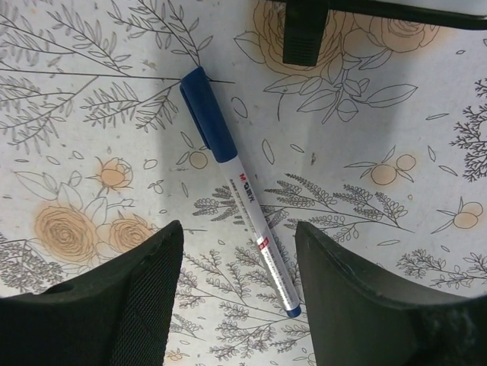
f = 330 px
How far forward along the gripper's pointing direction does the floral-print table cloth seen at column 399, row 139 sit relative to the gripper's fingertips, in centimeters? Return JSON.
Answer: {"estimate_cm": 2.9}
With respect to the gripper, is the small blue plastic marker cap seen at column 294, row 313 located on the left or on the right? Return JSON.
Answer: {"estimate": "right"}
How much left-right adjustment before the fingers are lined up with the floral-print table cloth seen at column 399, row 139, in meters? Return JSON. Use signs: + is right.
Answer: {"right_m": 0.071}
